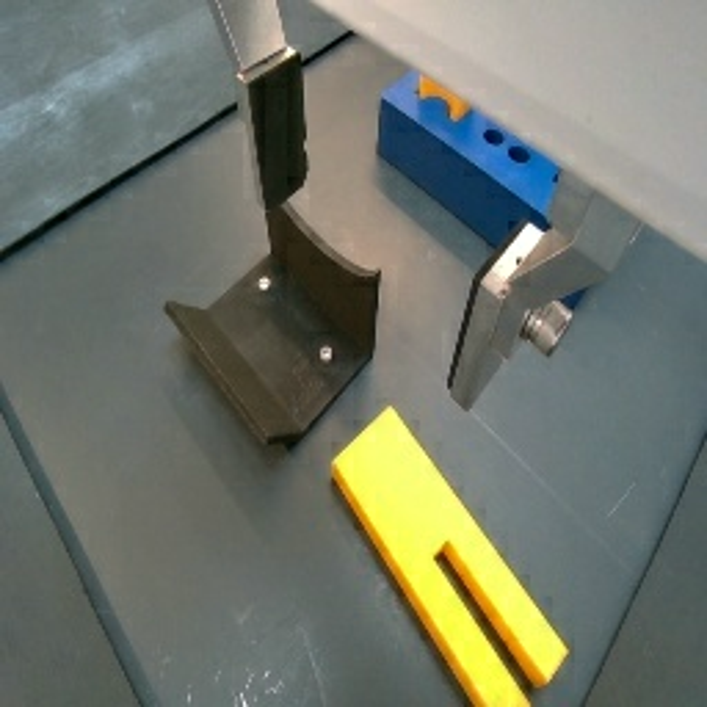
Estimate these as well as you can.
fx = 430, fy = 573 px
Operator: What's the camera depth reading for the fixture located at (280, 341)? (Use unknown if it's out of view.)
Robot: 34.3 cm
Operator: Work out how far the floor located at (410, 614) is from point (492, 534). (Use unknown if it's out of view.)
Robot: 6.9 cm
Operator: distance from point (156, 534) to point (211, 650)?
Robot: 6.9 cm
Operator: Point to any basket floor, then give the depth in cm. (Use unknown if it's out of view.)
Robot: unknown
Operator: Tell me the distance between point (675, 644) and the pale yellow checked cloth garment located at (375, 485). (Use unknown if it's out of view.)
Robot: unknown
